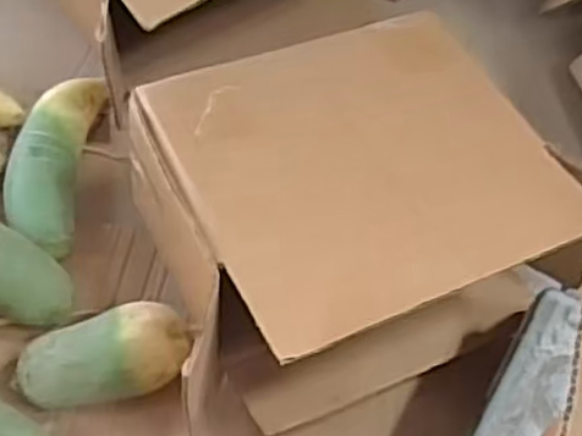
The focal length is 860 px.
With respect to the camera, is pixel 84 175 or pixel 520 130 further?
pixel 84 175

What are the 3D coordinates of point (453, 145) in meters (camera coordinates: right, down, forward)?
(0.115, -0.051, 0.627)

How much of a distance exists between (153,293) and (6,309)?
4.83 inches

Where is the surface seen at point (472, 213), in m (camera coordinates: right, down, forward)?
(0.122, -0.003, 0.591)

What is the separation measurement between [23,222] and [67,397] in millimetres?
163

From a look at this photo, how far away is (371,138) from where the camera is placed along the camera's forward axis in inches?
24.71

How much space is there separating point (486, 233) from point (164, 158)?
8.67 inches

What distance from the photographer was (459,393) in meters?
0.666

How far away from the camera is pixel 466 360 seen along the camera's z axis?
0.672 meters

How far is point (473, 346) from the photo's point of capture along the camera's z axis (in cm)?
66.9

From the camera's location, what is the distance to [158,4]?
0.692 metres

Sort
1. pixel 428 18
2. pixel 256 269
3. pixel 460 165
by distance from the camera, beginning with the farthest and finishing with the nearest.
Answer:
pixel 428 18, pixel 460 165, pixel 256 269

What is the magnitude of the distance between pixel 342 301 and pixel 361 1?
0.459m

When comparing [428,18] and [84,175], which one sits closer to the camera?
[428,18]

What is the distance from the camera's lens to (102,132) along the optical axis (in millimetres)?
792

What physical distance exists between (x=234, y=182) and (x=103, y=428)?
21.8 centimetres

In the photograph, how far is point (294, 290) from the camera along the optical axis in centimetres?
53.4

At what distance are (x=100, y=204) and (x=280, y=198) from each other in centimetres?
23.3

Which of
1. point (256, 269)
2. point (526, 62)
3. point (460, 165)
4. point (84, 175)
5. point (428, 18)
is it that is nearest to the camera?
point (256, 269)

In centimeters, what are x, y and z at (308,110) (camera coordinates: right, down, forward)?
(1.3, -7.9, 63.3)

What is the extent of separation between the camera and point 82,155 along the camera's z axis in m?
0.759

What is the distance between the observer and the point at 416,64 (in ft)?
2.191

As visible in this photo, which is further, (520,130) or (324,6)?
(324,6)
